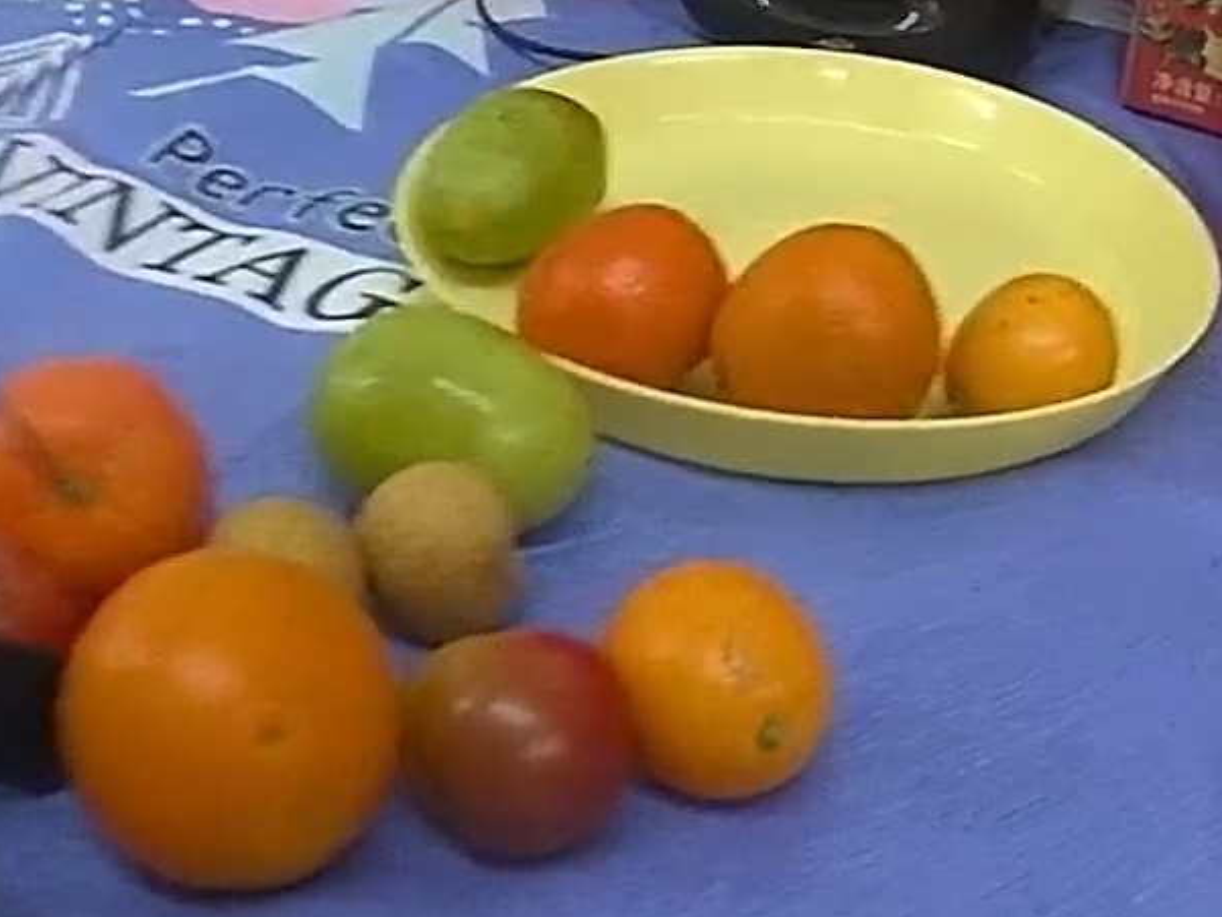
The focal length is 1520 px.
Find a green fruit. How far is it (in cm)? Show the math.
Position in the image: (421, 385)
Endpoints: (319, 385), (592, 440)
Apparent size = √((592 - 319)² + (440 - 385)²) = 278 px
Physical size ≈ 4.7 cm
Distance from the camera = focal length × physical size / apparent size = 1520 × 4.7 / 278 = 25.7 cm
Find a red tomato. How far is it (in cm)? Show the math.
Position in the image: (523, 753)
Endpoints: (405, 768), (631, 723)
Apparent size = √((631 - 405)² + (768 - 723)²) = 230 px
Physical size ≈ 2.9 cm
Distance from the camera = focal length × physical size / apparent size = 1520 × 2.9 / 230 = 19.2 cm
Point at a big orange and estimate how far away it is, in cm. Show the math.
Position in the image: (228, 706)
Endpoints: (228, 549), (228, 893)
Apparent size = 893 - 549 = 344 px
Physical size ≈ 4.1 cm
Distance from the camera = focal length × physical size / apparent size = 1520 × 4.1 / 344 = 18.1 cm
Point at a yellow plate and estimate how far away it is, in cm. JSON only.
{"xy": [997, 184], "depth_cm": 37.0}
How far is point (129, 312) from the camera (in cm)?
31.4
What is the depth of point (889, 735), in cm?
21.7
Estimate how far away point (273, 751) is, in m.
0.171
